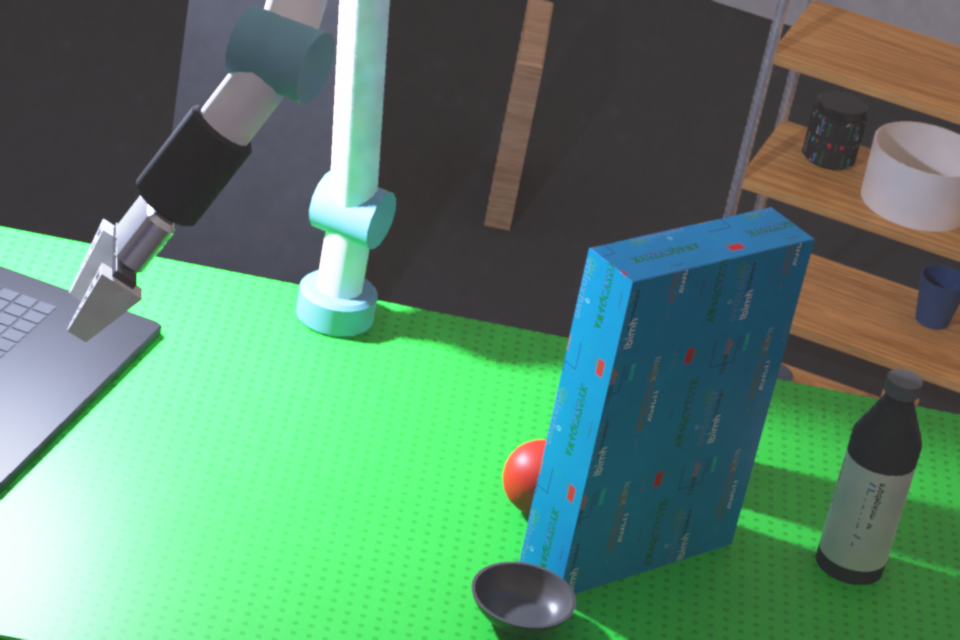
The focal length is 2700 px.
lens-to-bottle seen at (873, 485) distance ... 228 centimeters
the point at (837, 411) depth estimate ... 257 centimeters
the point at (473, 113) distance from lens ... 506 centimeters
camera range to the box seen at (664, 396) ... 218 centimeters
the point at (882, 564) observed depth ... 233 centimeters
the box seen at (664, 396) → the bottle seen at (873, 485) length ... 22 centimeters
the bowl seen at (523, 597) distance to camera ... 223 centimeters
